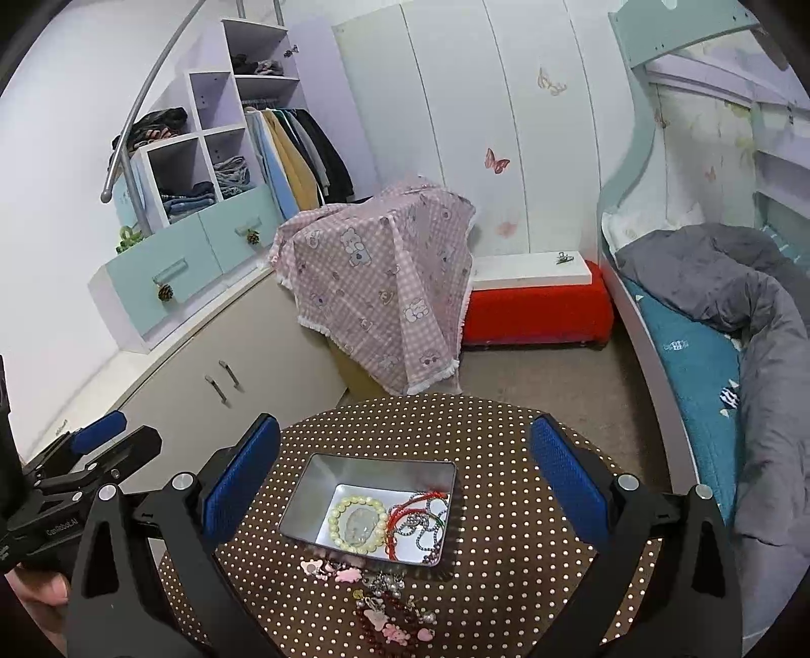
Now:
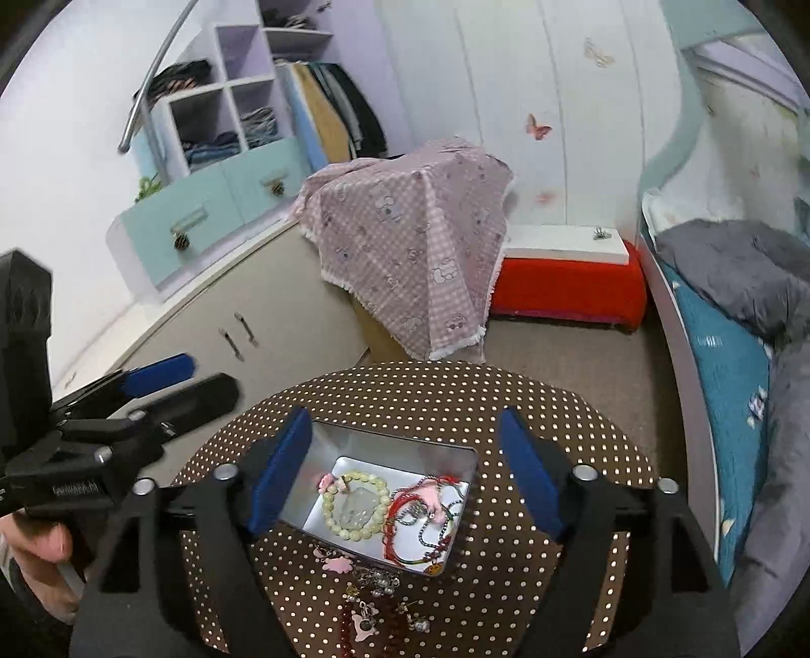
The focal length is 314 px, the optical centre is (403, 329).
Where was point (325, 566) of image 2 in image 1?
[337, 578]
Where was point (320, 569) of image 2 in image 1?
[333, 581]
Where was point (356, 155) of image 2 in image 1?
[324, 201]
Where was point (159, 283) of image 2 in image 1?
[145, 333]
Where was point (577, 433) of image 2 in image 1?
hidden
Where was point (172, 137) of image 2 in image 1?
[151, 186]
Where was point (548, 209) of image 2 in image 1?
[511, 239]
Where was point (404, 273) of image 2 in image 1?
[377, 315]
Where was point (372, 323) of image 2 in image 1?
[350, 364]
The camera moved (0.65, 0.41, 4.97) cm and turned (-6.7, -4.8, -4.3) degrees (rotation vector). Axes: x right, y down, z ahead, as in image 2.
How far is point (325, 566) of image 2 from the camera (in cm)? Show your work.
Same point in image 1: (337, 578)
Lens distortion: too large to triangulate
Depth by eye ~ 19.4 cm
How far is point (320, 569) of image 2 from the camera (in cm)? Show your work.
Same point in image 1: (333, 581)
Lens distortion: too large to triangulate
Depth by eye ~ 19.8 cm
